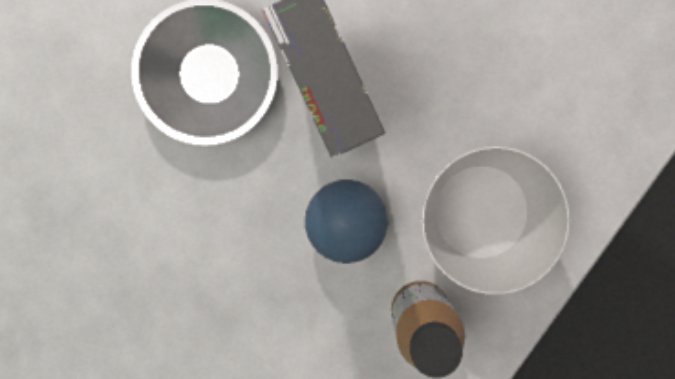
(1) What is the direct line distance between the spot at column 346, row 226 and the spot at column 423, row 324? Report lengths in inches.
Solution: About 3.5 inches.
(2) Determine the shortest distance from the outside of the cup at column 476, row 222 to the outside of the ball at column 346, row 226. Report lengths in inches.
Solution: About 1.0 inches.
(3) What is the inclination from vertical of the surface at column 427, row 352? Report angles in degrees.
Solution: About 90°.
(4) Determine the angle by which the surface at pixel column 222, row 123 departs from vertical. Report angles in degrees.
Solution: About 50°.
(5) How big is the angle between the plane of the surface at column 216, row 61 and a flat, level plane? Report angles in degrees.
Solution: About 0°.
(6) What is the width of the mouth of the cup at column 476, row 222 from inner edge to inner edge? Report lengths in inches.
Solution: About 3.6 inches.
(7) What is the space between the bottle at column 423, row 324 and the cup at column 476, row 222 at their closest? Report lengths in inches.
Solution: About 0.6 inches.
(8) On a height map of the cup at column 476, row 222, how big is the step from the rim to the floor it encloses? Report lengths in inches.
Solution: About 2.5 inches.
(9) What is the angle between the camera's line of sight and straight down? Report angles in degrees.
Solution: About 4°.
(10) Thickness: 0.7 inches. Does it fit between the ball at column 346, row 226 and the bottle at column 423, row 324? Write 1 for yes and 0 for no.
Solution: 1
